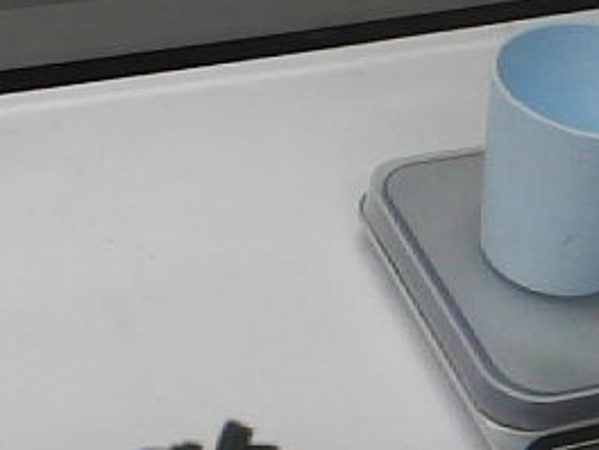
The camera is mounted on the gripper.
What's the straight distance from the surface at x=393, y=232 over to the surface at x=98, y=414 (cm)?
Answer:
About 14.5 cm
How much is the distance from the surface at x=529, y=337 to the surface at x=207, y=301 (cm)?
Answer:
About 13.6 cm
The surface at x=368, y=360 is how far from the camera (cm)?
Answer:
About 45.5 cm
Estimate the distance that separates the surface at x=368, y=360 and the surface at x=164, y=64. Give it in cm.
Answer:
About 24.7 cm
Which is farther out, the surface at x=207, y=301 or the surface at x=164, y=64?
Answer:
The surface at x=164, y=64
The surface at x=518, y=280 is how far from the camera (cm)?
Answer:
About 43.9 cm
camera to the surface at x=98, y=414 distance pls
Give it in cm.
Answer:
About 42.1 cm
